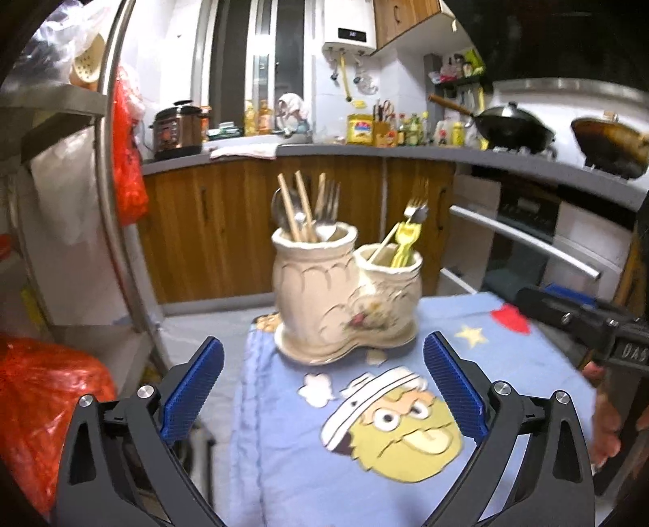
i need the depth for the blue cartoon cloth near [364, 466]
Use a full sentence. Relative to the camera, the blue cartoon cloth near [364, 466] sits at a depth of 16.4 cm.
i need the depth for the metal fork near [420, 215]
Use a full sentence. Relative to the camera, the metal fork near [420, 215] sits at a depth of 29.8 cm.
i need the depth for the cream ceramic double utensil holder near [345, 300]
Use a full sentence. Relative to the camera, the cream ceramic double utensil holder near [345, 300] sits at a depth of 24.3 cm.
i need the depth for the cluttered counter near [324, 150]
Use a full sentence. Relative to the camera, the cluttered counter near [324, 150] sits at a depth of 99.9 cm.
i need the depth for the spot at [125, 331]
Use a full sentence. Relative to the camera, the spot at [125, 331] sits at a depth of 36.8 cm.
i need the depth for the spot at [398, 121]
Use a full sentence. Relative to the camera, the spot at [398, 121] sits at a depth of 125.1 cm.
